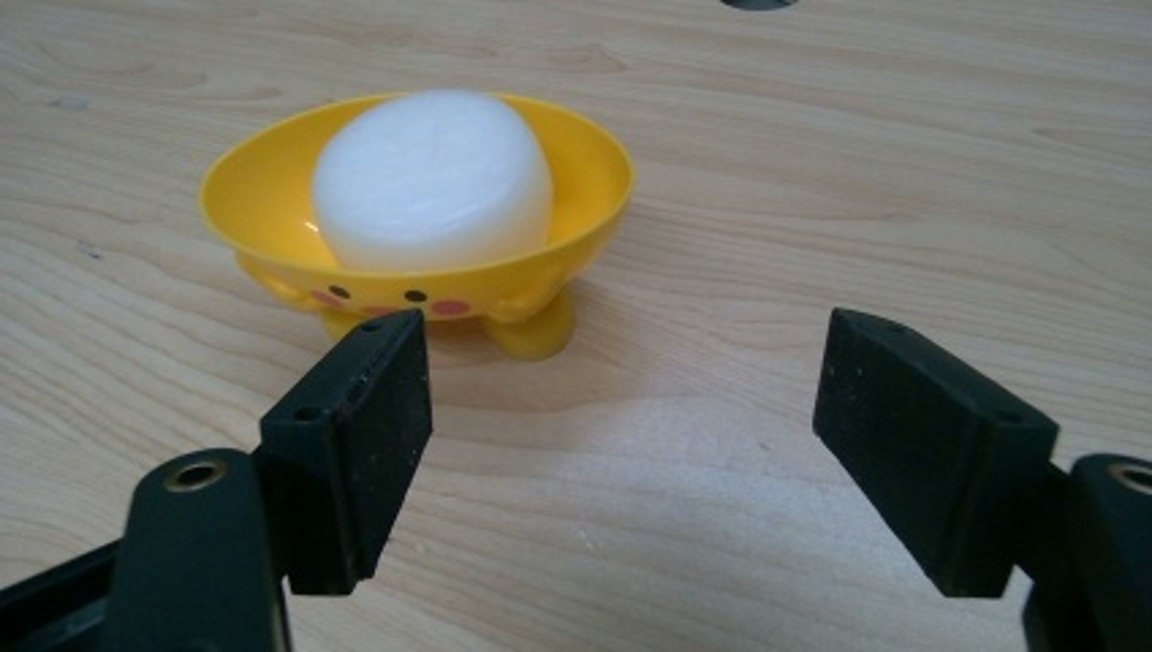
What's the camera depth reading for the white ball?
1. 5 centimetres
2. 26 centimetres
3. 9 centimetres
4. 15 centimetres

4

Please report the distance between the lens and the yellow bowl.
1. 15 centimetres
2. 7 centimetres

1

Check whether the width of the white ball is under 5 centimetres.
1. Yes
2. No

2

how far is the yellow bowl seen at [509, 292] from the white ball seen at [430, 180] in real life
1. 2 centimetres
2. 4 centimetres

2

